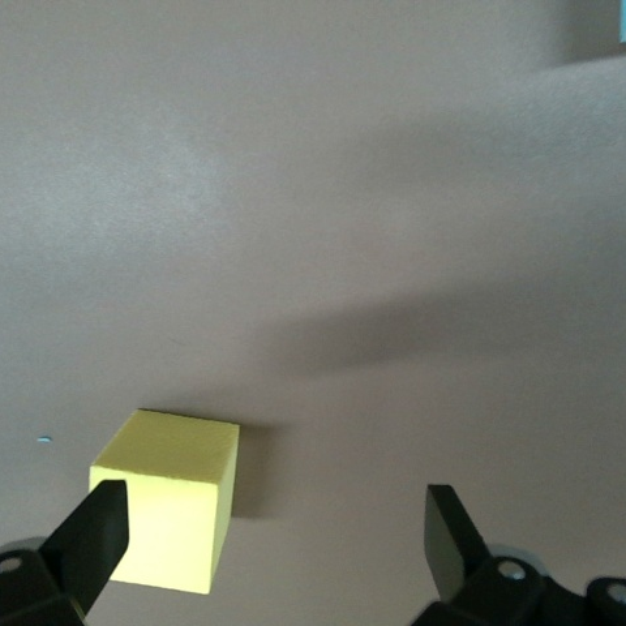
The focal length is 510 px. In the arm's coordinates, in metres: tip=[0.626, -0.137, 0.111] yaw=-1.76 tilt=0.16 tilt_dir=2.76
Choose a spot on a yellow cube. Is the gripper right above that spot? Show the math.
Yellow cube: pixel (164, 498)
Going straight down, the gripper lands at: (296, 380)
Error right in the picture ≈ -0.058 m
Error up in the picture ≈ -0.036 m
Picture right, in the arm's axes = (cos(yaw), sin(yaw)) = (cos(-1.76), sin(-1.76)) = (-0.188, -0.982)
Picture up, in the arm's axes = (-sin(yaw), cos(yaw)) = (0.982, -0.188)
Move = error right × picture right + error up × picture up = -0.058 × (-0.188, -0.982) + (-0.036) × (0.982, -0.188) = (-0.024, 0.064) m
Target = tip + move = (0.626, -0.137) + (-0.024, 0.064) = (0.602, -0.073) m
Distance to move = √((-0.024)² + 0.064²) = 0.068 m
Lined up (within 0.02 m)? 0.068 ≥ 0.02, so no
